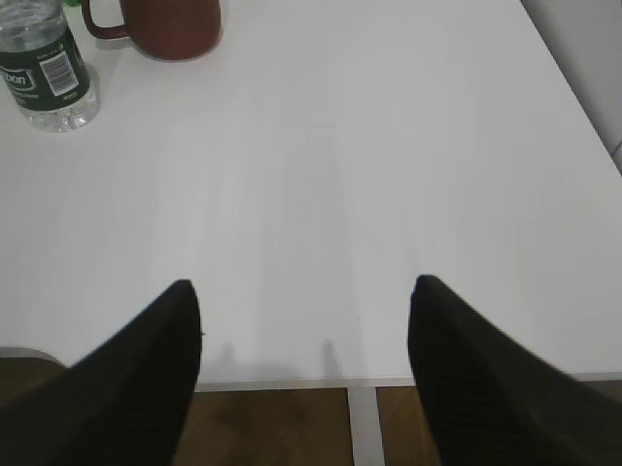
Prompt: Tell me how much more distant the surface at (436, 406) is than the surface at (101, 416). Use a full sentence.
Response: From the camera, the surface at (436, 406) is more distant than the surface at (101, 416) by 1.4 in.

Prompt: Could you check if the surface at (547, 429) is closer to the camera than 5 in? (Y/N)
Response: Y

Prompt: So how far away from us is the surface at (533, 384) in this picture? Use a full sentence.
Response: Relative to the camera, the surface at (533, 384) sits at a depth of 2.9 in.

Prompt: The surface at (182, 342) further away than the surface at (24, 424)? (Y/N)
Response: Y

Prompt: How far back from the lens is the surface at (436, 385)? Use a full sentence.
Response: From the viewpoint of this photo, the surface at (436, 385) is 4.0 in away.

Prompt: Measure the straight-line distance from the surface at (182, 342) to the surface at (533, 384). Use a full sentence.
Response: The 3D distance between the surface at (182, 342) and the surface at (533, 384) comes to 2.7 in.

Prompt: How much distance lies between the surface at (547, 429) and the surface at (436, 385), point to point? Use a full sentence.
Response: The straight-line distance between the surface at (547, 429) and the surface at (436, 385) is 1.6 in.

Prompt: How much distance lies between the surface at (24, 424) and the surface at (436, 406), point to point? Use a full sentence.
Response: The distance from the surface at (24, 424) to the surface at (436, 406) is 3.0 in.

